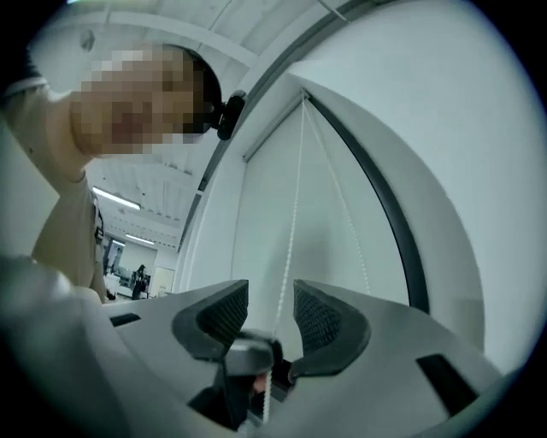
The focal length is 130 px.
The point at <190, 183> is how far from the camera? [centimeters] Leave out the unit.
169.9
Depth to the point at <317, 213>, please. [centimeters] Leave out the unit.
39.2
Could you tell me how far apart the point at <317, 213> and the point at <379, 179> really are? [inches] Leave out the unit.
7.8
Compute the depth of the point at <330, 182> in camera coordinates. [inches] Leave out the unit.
15.3
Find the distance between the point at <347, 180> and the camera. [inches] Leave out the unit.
13.4
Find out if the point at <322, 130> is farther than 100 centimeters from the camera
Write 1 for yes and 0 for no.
0
